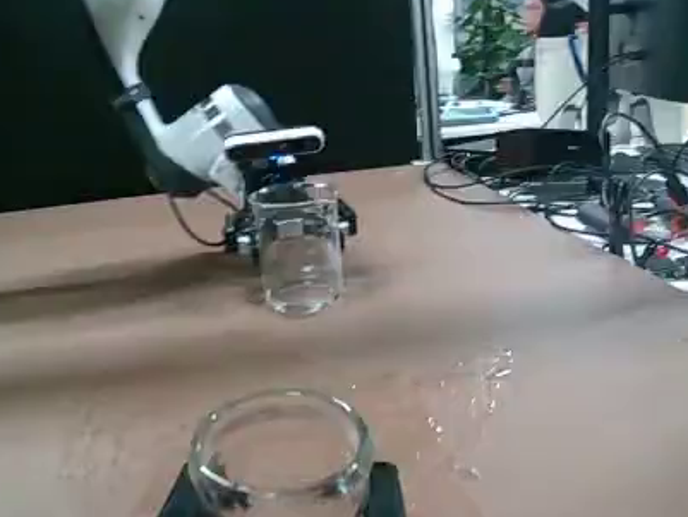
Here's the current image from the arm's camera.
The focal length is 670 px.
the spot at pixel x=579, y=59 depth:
1.61 metres
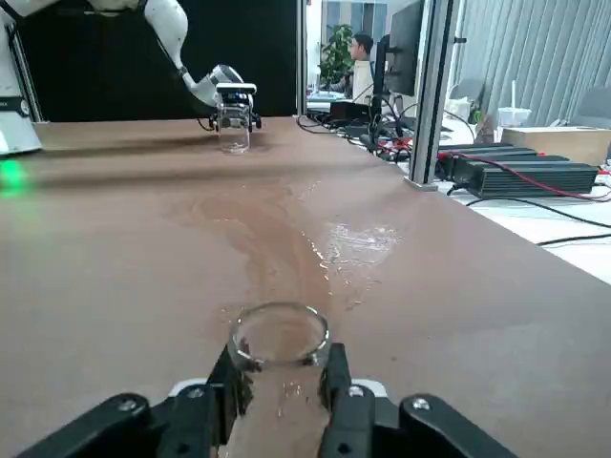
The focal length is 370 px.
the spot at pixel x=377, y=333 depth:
0.35 metres
